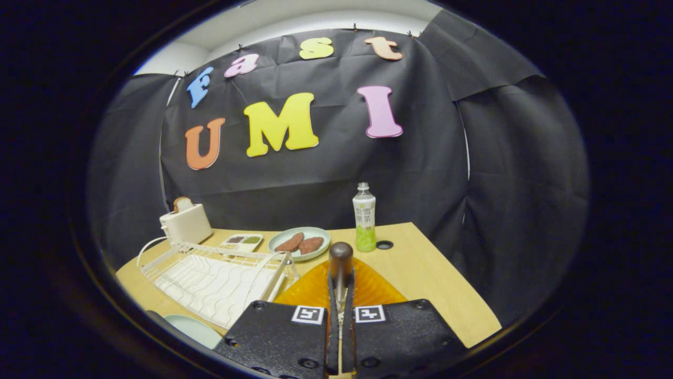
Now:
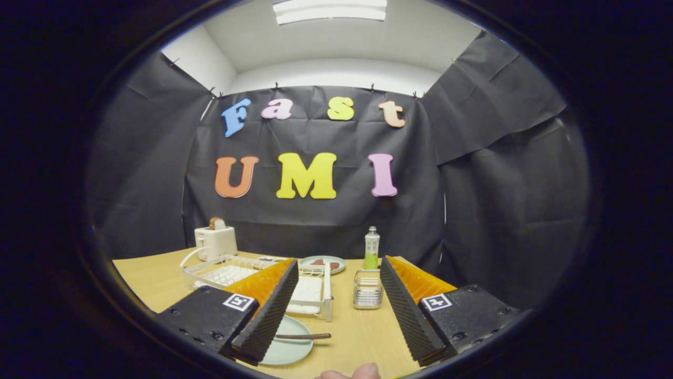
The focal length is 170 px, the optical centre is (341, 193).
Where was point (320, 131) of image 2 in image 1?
[292, 72]
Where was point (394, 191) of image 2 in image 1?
[398, 131]
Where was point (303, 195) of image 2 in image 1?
[277, 147]
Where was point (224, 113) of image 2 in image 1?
[189, 88]
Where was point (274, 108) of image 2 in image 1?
[238, 65]
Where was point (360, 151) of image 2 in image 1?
[346, 86]
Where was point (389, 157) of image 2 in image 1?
[386, 89]
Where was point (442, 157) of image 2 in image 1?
[458, 92]
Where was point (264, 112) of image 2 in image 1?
[227, 72]
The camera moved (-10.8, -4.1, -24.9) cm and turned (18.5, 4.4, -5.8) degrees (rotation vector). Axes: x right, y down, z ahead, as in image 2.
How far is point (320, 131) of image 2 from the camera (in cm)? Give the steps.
Same point in image 1: (292, 72)
Lens distortion: too large to triangulate
Depth by eye ≈ 104.2 cm
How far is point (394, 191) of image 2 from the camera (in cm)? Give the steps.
Same point in image 1: (398, 131)
Lens distortion: too large to triangulate
Depth by eye ≈ 99.3 cm
